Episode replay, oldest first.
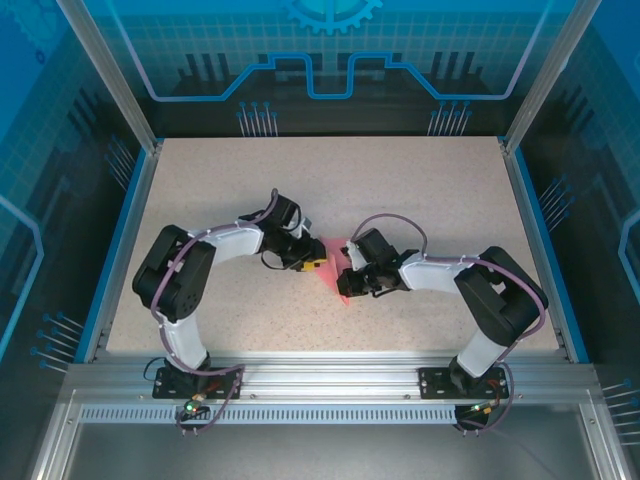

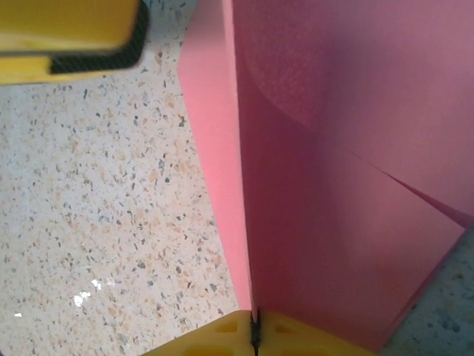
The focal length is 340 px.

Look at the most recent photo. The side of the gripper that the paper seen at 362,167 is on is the right.
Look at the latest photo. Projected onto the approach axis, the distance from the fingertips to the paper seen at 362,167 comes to 0.010 metres.
